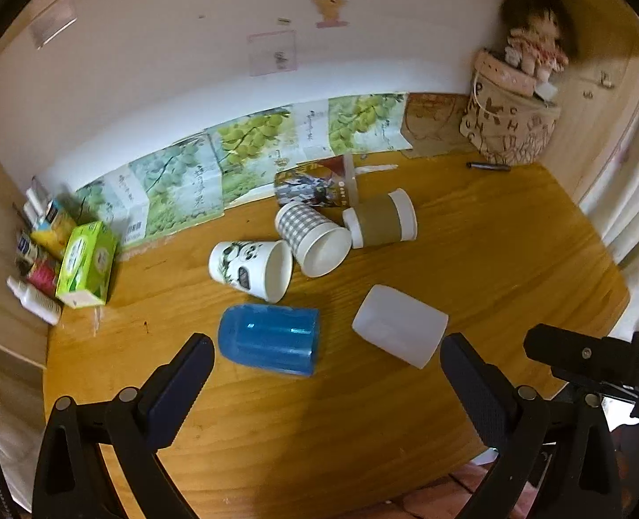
distance from camera to the spot at pixel (x=337, y=141)?

47.0 cm

Depth of the counter seen at (x=368, y=426) from the viewer?

24.5 cm

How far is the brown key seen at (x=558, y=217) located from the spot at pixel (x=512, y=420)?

not in view

